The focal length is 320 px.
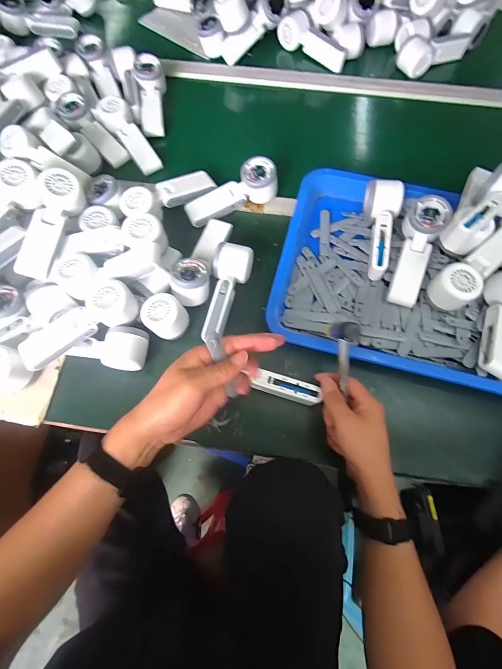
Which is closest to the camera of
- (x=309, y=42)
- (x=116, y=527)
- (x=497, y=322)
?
(x=497, y=322)

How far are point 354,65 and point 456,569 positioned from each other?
105.3 centimetres

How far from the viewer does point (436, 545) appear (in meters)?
0.365

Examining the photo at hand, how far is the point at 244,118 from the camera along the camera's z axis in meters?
0.891

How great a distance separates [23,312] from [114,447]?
1.058 ft

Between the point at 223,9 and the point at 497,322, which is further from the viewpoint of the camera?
the point at 223,9

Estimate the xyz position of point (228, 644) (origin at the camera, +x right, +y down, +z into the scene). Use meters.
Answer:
(-0.023, 0.320, 0.329)

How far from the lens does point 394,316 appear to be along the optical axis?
19.62 inches

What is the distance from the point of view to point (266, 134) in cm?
95.7

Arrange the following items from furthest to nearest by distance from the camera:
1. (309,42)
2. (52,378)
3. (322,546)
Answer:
(309,42)
(52,378)
(322,546)

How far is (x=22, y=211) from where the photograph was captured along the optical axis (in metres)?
0.506

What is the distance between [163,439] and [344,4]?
37.18 inches

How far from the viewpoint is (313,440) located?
0.454 m

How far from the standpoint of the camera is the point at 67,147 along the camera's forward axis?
1.781ft

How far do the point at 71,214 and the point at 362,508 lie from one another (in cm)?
58.5

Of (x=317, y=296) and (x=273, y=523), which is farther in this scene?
(x=317, y=296)

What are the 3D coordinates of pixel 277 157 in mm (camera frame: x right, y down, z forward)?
(86, -569, 1023)

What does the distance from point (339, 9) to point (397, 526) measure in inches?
37.72

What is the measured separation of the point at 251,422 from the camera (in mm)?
461

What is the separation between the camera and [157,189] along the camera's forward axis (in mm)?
554

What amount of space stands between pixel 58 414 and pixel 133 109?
59.5 cm

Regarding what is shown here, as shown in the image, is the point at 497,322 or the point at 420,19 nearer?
the point at 497,322

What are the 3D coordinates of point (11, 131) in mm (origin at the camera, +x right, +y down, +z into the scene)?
(-415, -351, 553)
